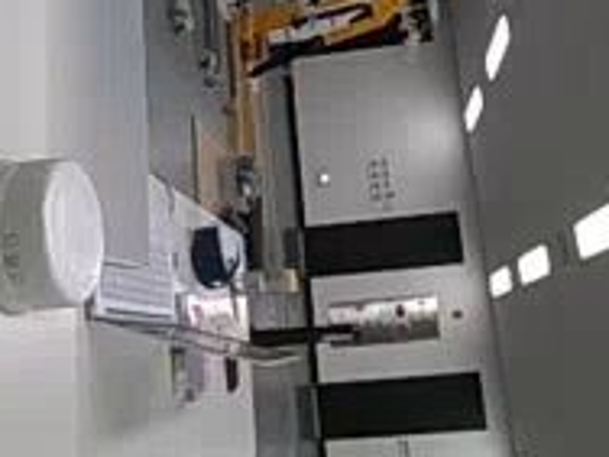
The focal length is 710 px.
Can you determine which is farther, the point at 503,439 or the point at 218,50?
the point at 503,439

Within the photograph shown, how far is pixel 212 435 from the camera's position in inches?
57.60

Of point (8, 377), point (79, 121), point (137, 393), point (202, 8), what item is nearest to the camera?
point (8, 377)

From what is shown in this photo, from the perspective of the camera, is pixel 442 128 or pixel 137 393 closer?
pixel 137 393

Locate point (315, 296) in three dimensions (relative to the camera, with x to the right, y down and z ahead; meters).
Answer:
(0.128, 0.828, 8.849)

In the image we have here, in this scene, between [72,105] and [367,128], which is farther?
[367,128]

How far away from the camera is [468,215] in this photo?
28.910 feet

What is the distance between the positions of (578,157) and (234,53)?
2.89m

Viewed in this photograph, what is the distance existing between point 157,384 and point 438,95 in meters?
8.20

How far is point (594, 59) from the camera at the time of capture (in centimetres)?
478.0

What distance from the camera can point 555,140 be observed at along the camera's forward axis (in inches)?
230.93

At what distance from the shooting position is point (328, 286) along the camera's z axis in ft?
29.04

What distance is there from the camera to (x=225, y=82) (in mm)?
5463

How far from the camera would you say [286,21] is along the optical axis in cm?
630.7

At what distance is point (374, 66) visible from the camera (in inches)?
350.83

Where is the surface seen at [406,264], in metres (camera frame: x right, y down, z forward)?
(1.247, 0.425, 8.826)

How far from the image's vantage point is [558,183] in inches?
233.77

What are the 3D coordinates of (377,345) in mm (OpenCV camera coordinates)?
(881, 1416, 8830)

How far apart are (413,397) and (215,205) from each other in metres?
4.88

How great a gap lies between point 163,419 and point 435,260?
7846 millimetres

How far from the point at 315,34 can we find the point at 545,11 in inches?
78.84

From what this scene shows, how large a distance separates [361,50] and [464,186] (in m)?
2.17

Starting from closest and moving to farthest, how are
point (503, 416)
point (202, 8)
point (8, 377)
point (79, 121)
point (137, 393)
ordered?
point (8, 377) < point (79, 121) < point (137, 393) < point (202, 8) < point (503, 416)
